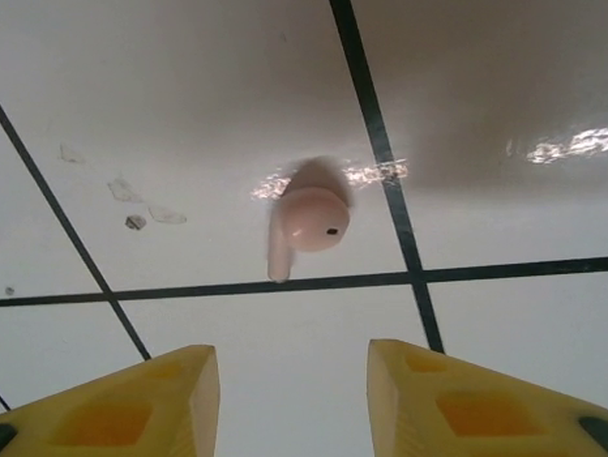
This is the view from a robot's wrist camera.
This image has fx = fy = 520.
Operator: In the robot's wrist image, does the tool tip move up or down to aim at the earbud at (311, 220)?
Robot: up
